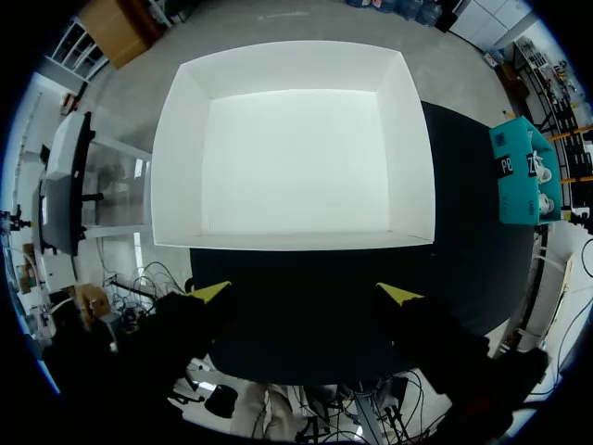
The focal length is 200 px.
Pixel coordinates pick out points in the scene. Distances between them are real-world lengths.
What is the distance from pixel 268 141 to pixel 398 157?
0.790ft

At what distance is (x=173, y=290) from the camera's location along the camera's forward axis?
1.156 metres

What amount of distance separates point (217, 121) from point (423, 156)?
387 mm

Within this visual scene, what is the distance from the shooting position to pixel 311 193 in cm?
35.0

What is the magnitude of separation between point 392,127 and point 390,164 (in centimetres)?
7.1

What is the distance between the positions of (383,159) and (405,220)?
0.131m

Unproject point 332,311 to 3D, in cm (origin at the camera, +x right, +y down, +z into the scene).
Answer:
(6.3, 18.6, 35.5)

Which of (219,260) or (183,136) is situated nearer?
(183,136)

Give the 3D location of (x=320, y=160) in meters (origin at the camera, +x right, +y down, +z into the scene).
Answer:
(0.036, -0.106, 0.348)

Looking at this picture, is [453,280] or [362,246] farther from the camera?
[453,280]

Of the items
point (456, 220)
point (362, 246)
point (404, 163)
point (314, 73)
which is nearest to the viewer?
point (362, 246)

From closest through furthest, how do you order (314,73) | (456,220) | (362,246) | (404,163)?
(362,246) → (404,163) → (314,73) → (456,220)

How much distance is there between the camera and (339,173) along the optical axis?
0.348m

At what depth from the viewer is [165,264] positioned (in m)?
1.159

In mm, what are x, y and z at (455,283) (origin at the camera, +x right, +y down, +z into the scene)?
(381, 159, 348)

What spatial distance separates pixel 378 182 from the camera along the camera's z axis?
346 mm

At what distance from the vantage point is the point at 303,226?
352 millimetres

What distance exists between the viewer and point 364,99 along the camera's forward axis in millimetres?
341

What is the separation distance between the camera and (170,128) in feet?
0.771

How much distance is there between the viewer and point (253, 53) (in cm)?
23.7

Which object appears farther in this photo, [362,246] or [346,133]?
[346,133]

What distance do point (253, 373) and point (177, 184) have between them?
0.458 metres

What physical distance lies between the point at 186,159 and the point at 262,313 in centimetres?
32.9
